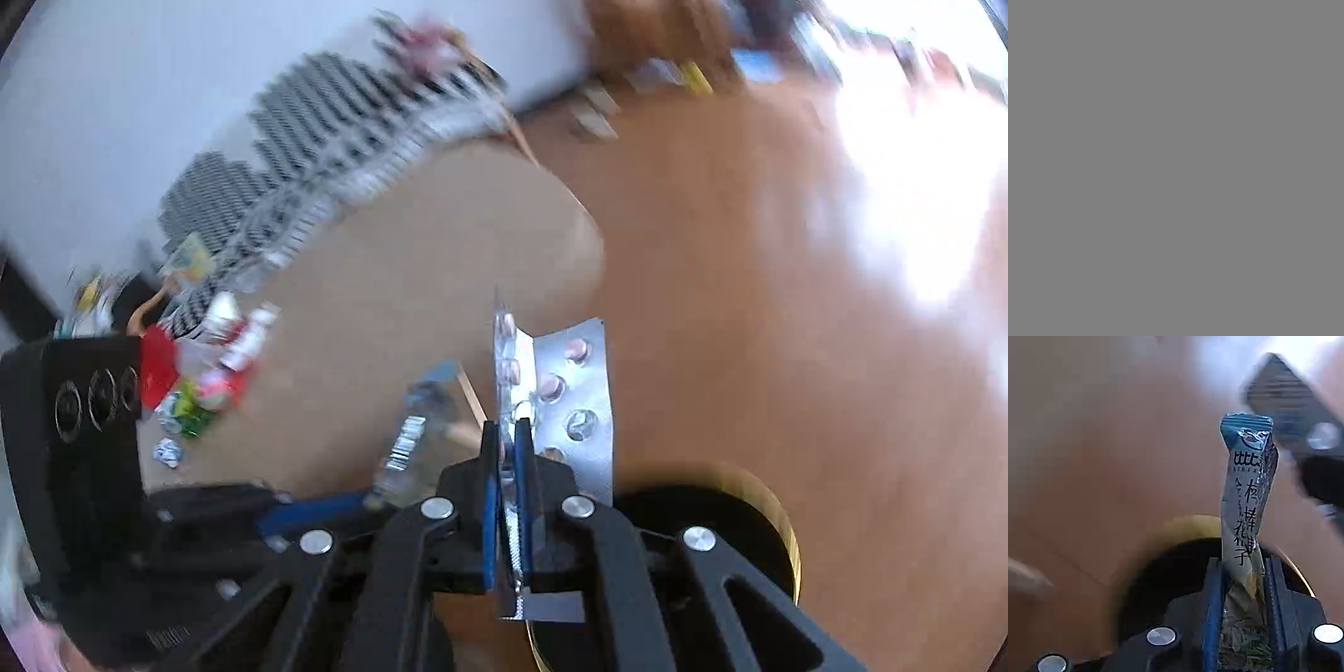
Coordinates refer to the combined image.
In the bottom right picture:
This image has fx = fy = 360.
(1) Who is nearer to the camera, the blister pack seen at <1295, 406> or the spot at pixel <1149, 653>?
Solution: The spot at pixel <1149, 653>
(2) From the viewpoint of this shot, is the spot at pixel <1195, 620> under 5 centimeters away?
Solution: No
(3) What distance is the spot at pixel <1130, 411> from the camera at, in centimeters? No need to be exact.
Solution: Approximately 81 centimeters
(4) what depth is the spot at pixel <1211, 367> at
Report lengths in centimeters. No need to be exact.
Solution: Approximately 98 centimeters
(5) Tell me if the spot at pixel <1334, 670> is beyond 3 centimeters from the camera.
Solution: Yes
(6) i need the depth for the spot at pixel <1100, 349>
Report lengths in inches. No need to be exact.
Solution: Approximately 9 inches
